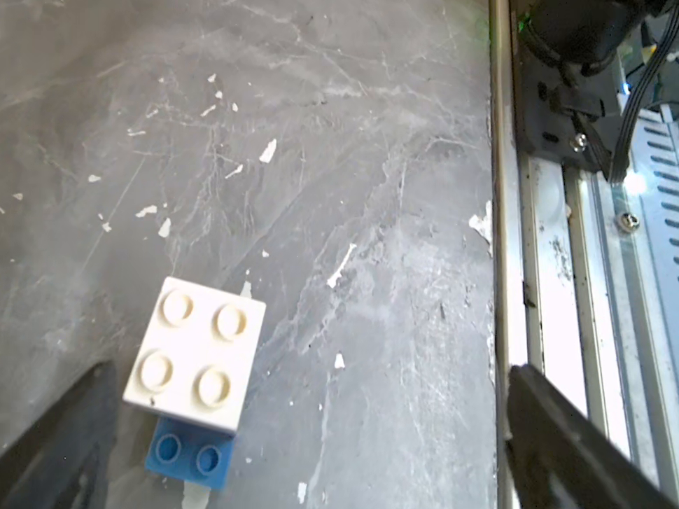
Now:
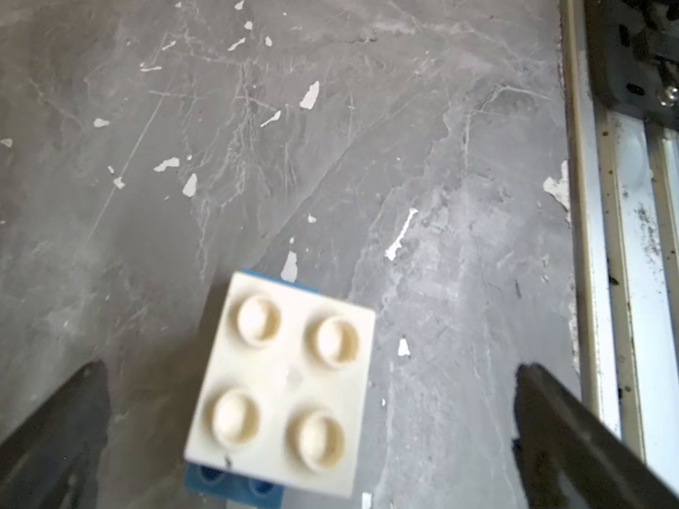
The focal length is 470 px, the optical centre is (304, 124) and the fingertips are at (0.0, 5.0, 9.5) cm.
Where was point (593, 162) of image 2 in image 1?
[514, 200]
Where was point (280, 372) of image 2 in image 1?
[192, 343]
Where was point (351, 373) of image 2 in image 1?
[241, 343]
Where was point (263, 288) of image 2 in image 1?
[188, 288]
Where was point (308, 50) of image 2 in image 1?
[268, 113]
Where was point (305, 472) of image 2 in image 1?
[204, 409]
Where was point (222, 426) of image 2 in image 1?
[149, 377]
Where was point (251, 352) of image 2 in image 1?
[172, 329]
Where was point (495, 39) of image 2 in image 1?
[431, 98]
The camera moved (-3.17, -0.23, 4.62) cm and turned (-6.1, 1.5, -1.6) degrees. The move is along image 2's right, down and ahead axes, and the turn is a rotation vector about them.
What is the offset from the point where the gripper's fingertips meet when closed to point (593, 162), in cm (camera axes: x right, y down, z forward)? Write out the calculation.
In image 1: (514, 200)
Lens distortion: small
Corrected for the turn = (514, 200) rotated by (6.1, -1.5, 1.6) degrees = (496, 154)
Parallax in x = 496 - 593 = -97 px
Pixels from centre = 496 - 304 = 192 px
Depth = (focal length × move right - pixels from centre × move ahead) / parallax = (470 × (-3.17) - 192 × 4.62) / (-97) = (-1489.9 - 887.04) / (-97) = -2376.94 / (-97) = 24.5 cm
Right of the camera ≈ 15.1 cm
Down from the camera ≈ 1.8 cm
From the fingertips = (right, down, depth) - fingertips = (15.1, 1.8, 24.5) - (0.0, 5.0, 9.5) = (15.1, -3.2, 15.0) cm
Would closing now pinch that exact spot? no
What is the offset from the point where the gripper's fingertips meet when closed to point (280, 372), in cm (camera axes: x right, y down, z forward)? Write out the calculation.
In image 1: (192, 343)
Lens distortion: small
Corrected for the turn = (192, 343) rotated by (6.1, -1.5, 1.6) degrees = (179, 283)
Parallax in x = 179 - 280 = -101 px
Pixels from centre = 179 - 304 = -125 px
Depth = (focal length × move right - pixels from centre × move ahead) / parallax = (470 × (-3.17) - (-125) × 4.62) / (-101) = (-1489.9 - (-577.5)) / (-101) = -912.4 / (-101) = 9.0 cm
Right of the camera ≈ -0.5 cm
Down from the camera ≈ 4.5 cm
From the fingertips = (right, down, depth) - fingertips = (-0.5, 4.5, 9.0) - (0.0, 5.0, 9.5) = (-0.5, -0.5, -0.5) cm
Would closing now pinch that exact spot? yes
